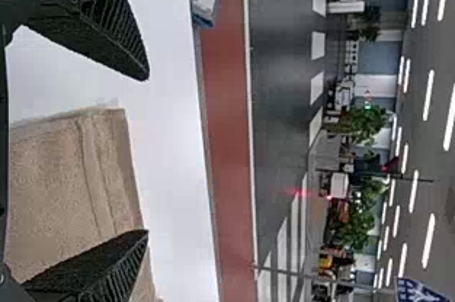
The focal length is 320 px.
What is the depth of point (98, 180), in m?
0.30
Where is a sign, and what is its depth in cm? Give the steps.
Pixel: (420, 299)
Edges: (397, 297), (440, 293)
Size in the image = sqrt((440 - 397)^2 + (297 - 293)^2) = 43 px
Real size ≈ 42.3 cm
Distance from the camera = focal length * real size / size in the image = 320 * 42.3 / 43 = 314.8 cm
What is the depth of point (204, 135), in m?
2.22
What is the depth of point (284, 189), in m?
4.82
